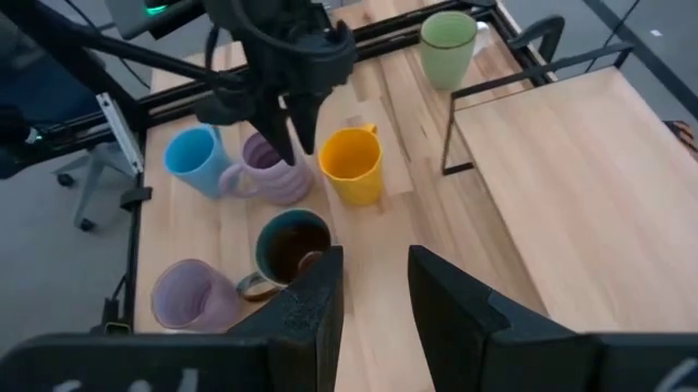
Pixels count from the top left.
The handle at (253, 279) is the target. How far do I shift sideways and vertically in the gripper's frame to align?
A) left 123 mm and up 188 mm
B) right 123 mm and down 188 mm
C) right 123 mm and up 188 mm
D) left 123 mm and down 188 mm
D
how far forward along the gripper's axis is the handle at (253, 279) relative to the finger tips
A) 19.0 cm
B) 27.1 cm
B
